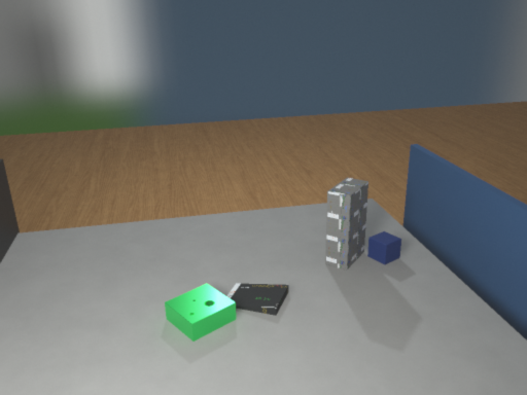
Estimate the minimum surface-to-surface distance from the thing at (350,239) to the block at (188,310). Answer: ~25.6 centimeters
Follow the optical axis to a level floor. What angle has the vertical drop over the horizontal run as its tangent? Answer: ~22°
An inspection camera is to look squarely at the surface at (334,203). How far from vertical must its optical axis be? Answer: ~90°
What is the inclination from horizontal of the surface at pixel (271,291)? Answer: ~9°
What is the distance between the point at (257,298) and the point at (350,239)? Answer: ~22.9 centimeters
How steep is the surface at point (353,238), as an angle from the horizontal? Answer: ~90°
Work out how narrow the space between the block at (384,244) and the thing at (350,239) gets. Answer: ~1.4 centimeters
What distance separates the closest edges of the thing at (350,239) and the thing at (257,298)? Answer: ~13.1 centimeters
